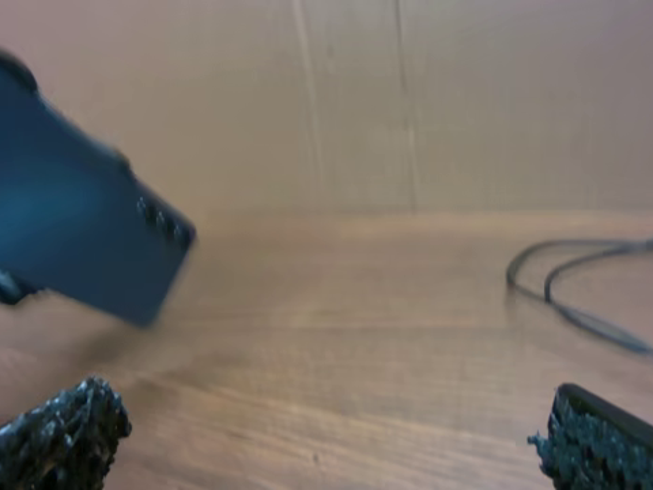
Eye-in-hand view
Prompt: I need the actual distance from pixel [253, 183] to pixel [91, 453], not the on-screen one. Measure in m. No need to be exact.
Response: My estimate is 0.69 m.

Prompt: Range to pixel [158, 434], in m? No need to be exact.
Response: The camera is 0.35 m from pixel [158, 434].

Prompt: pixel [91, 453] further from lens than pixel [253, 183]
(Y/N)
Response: N

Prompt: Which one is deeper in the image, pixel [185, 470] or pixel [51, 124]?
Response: That's pixel [185, 470].

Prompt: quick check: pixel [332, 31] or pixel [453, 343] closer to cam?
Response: The closer one is pixel [453, 343].

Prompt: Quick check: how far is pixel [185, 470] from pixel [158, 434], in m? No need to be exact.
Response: approx 0.05 m

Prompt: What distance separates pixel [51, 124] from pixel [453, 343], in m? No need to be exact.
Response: My estimate is 0.33 m.

